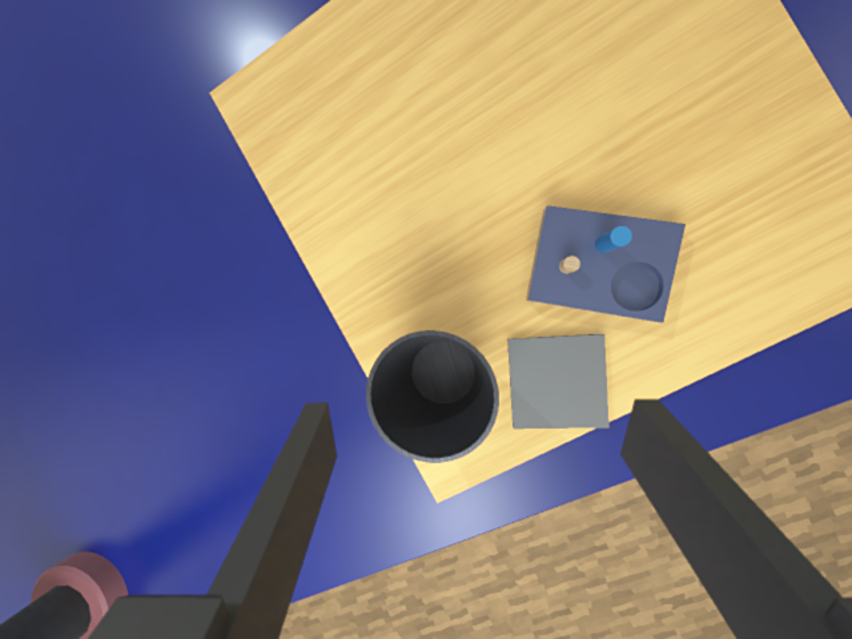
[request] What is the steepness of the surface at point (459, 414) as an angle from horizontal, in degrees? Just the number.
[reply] 81
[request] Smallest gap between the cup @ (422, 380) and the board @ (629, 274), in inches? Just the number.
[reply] 2.3
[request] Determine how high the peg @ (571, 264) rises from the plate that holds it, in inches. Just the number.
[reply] 0.6
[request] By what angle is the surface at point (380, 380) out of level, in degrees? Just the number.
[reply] 80
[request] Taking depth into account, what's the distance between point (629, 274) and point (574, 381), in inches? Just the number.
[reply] 3.6
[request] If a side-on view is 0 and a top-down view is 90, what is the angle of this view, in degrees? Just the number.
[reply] 81
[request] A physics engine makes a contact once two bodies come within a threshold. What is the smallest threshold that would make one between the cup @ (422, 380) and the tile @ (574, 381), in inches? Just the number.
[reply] 0.9
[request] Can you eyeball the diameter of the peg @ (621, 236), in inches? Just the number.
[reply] 0.5
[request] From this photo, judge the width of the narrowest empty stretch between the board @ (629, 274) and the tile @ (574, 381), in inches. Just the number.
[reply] 0.6
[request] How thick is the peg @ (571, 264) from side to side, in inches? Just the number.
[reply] 0.4
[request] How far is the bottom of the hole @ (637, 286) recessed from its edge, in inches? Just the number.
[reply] 0.3
